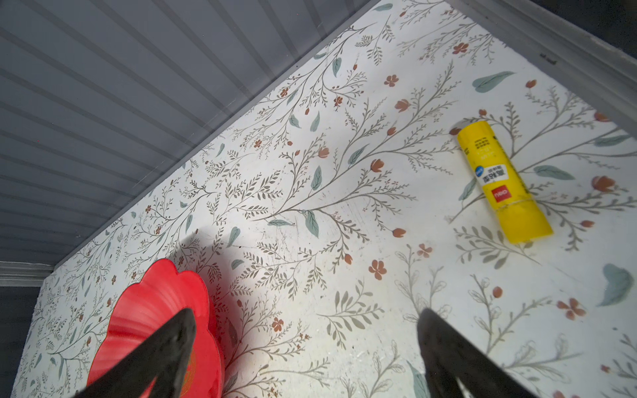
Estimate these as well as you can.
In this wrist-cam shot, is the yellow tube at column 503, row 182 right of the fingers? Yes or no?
yes
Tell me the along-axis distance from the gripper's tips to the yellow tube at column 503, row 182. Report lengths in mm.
92 mm
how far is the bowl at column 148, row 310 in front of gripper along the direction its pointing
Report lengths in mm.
167 mm
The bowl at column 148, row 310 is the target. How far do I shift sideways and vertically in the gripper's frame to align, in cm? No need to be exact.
left: 24 cm, then down: 21 cm
